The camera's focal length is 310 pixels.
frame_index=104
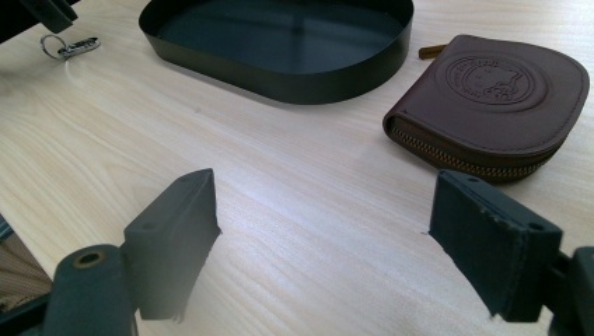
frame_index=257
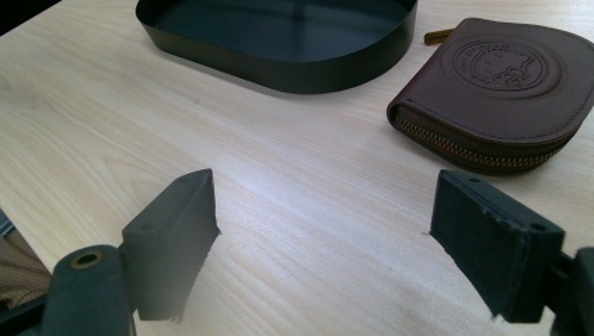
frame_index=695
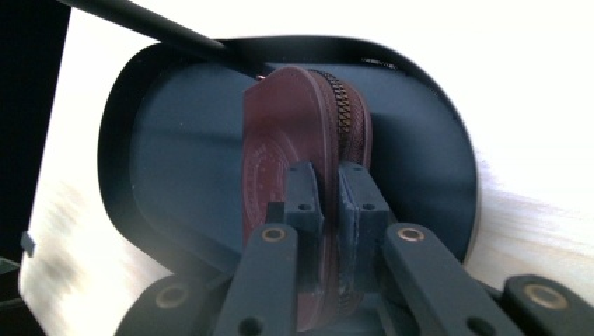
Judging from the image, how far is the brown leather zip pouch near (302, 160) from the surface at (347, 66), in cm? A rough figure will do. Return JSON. {"result_cm": 8}
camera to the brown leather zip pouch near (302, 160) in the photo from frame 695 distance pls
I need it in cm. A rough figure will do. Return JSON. {"result_cm": 11}
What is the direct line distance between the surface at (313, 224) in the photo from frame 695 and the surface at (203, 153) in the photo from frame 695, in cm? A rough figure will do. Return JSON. {"result_cm": 17}
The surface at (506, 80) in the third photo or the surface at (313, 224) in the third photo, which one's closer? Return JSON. {"result": "surface at (313, 224) in the third photo"}
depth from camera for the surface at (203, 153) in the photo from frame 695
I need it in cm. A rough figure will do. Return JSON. {"result_cm": 23}
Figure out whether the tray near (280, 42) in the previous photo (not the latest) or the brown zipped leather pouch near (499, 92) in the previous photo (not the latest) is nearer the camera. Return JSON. {"result": "brown zipped leather pouch"}
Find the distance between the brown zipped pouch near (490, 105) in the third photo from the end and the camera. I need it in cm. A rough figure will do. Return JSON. {"result_cm": 17}
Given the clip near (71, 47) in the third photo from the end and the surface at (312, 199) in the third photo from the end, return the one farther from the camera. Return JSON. {"result": "clip near (71, 47) in the third photo from the end"}
